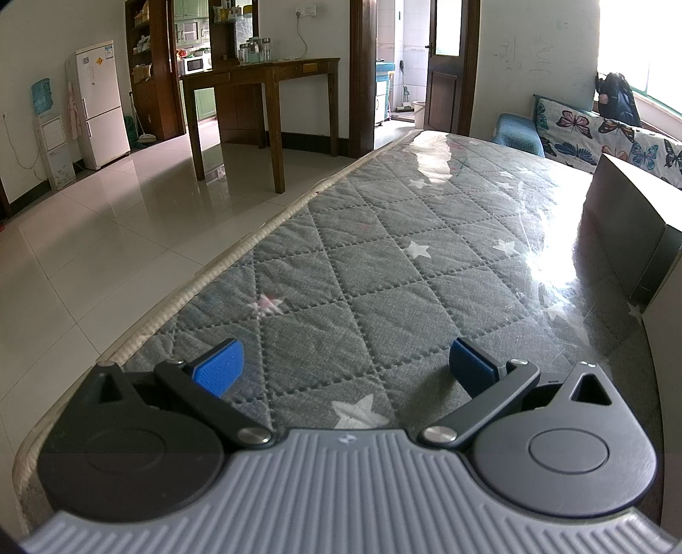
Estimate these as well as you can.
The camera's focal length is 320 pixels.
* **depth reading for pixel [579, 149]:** 127 cm
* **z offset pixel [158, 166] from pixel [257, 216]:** 76 cm
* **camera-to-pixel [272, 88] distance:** 142 cm
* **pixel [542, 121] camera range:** 137 cm
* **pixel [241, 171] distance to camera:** 213 cm
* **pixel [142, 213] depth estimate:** 168 cm
